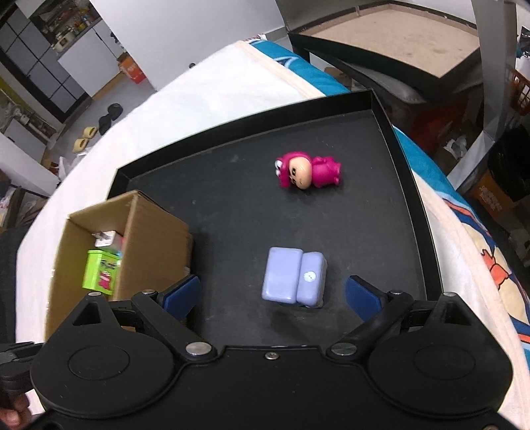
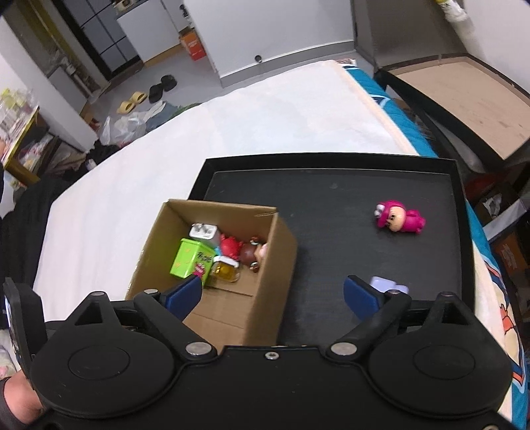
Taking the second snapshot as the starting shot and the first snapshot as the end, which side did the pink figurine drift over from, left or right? right
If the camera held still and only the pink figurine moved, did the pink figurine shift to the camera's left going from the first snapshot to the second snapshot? no
